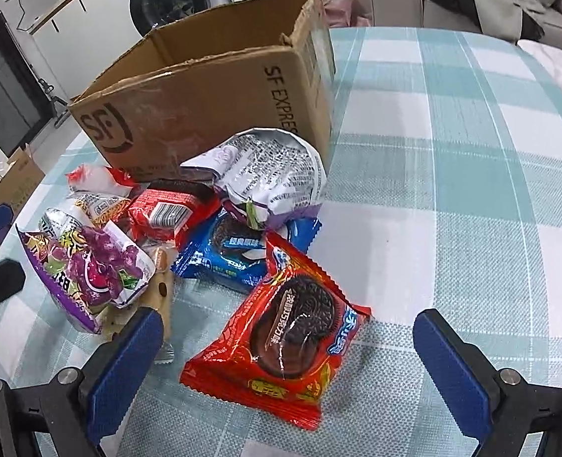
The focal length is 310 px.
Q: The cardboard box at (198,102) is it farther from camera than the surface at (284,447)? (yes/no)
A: Yes.
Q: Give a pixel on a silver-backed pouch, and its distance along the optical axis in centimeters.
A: (273,172), 16.2cm
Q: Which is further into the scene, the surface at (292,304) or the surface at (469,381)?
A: The surface at (292,304).
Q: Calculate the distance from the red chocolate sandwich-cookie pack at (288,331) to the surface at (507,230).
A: 16.2cm.
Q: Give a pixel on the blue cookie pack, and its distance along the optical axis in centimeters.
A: (223,256), 17.9cm
